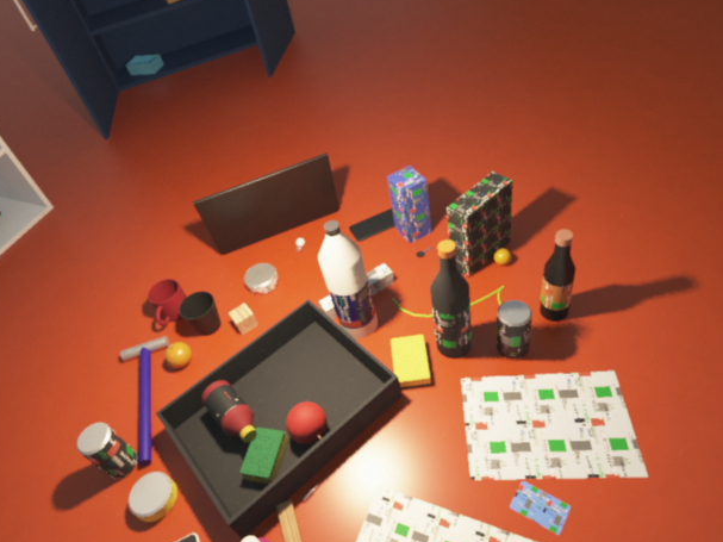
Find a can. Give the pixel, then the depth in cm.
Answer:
(106, 450), 102.5 cm

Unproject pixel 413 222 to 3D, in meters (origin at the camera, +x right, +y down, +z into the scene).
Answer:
(0.132, -0.123, 1.369)

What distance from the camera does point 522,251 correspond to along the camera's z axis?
1.33m

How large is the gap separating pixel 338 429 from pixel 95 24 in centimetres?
207.8

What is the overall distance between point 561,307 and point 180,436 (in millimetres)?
844

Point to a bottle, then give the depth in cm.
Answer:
[450, 305], 102.5 cm

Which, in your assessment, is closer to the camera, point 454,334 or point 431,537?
point 431,537

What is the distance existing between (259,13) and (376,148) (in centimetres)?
82.0

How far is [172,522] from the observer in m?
1.02

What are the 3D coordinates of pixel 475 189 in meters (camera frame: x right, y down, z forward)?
(0.256, -0.181, 1.216)

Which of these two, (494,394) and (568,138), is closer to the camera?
(494,394)

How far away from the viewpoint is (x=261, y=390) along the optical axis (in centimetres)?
117.9

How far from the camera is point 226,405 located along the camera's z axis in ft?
3.52

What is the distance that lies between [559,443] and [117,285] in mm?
1186

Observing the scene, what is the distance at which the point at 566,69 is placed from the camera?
1.86m

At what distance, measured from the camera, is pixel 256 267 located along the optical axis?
139.9cm

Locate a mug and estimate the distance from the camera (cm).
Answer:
[168,306], 132.5 cm

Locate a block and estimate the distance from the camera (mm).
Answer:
(290, 525), 961 mm

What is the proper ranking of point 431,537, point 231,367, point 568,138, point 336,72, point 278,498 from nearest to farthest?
point 431,537 < point 278,498 < point 231,367 < point 568,138 < point 336,72

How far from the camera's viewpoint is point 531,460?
3.229 feet

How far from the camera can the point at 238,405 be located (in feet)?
3.53
